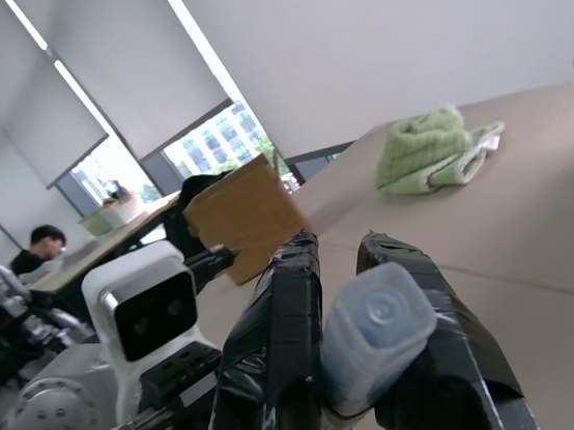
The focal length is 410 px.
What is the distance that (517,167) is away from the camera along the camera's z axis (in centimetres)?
41.7

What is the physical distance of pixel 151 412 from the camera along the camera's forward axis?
18.7 centimetres

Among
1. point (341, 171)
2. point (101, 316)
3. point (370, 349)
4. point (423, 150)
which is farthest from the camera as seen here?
point (341, 171)

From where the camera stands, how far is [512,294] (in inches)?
11.17

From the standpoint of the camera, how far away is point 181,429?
0.600 feet

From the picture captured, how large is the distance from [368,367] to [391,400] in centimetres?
1.2

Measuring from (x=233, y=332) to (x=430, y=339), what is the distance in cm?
3.1

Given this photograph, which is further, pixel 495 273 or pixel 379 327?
pixel 495 273

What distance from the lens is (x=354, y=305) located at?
6.1 cm

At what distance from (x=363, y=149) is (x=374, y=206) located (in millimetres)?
248

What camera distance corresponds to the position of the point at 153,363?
0.20 meters

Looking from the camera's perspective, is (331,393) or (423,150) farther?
(423,150)

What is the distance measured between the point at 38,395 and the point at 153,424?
0.12 m

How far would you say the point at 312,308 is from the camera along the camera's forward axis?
6.7 cm

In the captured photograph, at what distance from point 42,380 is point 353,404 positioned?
10.51 inches

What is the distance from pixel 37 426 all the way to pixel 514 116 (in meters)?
0.59

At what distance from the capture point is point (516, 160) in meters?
0.43

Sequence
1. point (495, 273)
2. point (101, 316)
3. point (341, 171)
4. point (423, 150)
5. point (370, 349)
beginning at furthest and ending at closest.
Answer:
point (341, 171) > point (423, 150) > point (495, 273) > point (101, 316) > point (370, 349)

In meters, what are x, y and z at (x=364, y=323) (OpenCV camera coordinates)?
(0.011, 0.016, 0.059)

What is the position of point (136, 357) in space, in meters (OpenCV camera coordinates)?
(-0.071, 0.068, 0.193)

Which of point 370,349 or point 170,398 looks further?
point 170,398

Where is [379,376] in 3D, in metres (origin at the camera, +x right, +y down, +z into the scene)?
(0.014, 0.024, 0.059)

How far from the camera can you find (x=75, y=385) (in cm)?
25.6
